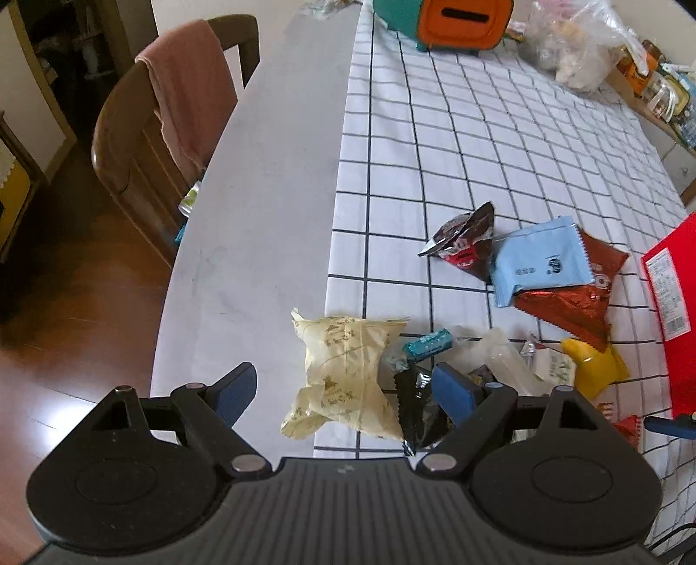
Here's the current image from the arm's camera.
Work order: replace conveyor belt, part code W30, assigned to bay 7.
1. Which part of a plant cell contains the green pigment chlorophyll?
The chloroplast
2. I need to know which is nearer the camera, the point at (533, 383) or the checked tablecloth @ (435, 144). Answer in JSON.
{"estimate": "point at (533, 383)"}
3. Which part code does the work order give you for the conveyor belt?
W30
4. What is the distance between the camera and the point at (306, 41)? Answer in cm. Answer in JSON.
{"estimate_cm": 38.9}
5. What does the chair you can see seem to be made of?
Brown wood
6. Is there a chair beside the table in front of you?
Yes, there is.
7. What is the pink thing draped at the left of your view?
It is a cloth hanging over the back of a chair.
